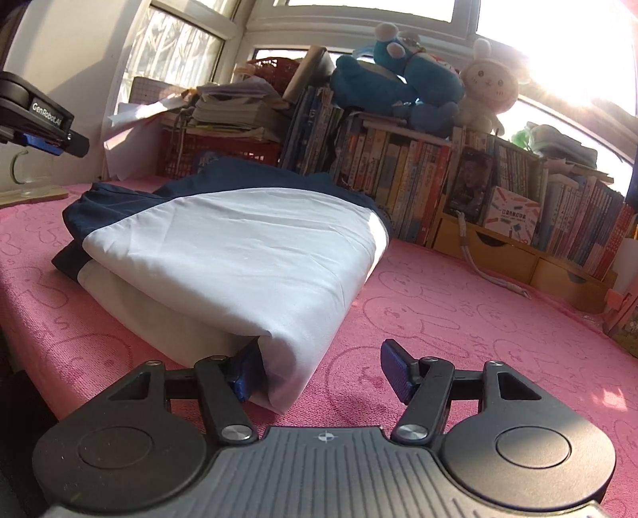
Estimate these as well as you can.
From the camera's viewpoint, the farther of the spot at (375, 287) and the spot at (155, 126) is the spot at (155, 126).
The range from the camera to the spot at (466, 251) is 53.3cm.
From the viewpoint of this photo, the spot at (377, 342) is 21.9cm away.
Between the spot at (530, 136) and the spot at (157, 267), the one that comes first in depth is the spot at (157, 267).
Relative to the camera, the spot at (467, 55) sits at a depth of 57.2cm.
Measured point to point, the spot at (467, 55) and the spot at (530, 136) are 27.7cm apart.
